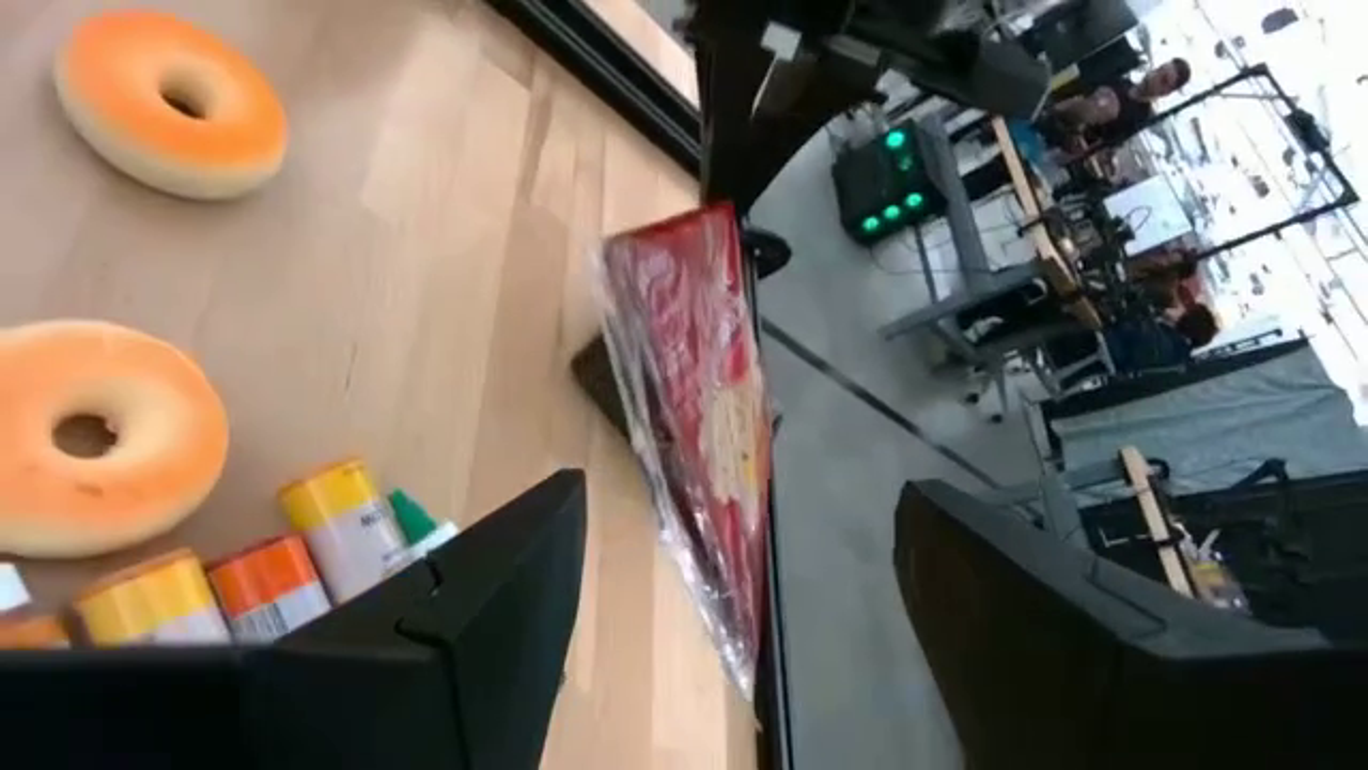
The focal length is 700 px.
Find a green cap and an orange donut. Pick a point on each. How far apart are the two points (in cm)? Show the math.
Green cap: pixel (415, 522), depth ≈ 30.9 cm
Orange donut: pixel (174, 108), depth ≈ 30.0 cm
Offset in the image plane ≈ 20.8 cm
Depth offset = 30.9 - 30.0 = 0.9 cm
Distance = √(offset in the image plane² + depth offset²) = √(20.8² + 0.9²) = 20.8 cm
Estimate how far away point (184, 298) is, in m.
0.294
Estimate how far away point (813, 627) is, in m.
2.096
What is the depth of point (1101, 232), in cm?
321.9
